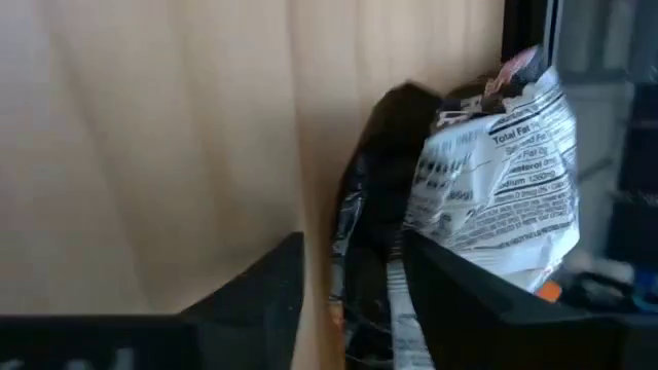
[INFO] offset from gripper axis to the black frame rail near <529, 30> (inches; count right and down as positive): (4, -3)
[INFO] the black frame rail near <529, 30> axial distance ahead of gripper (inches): 3
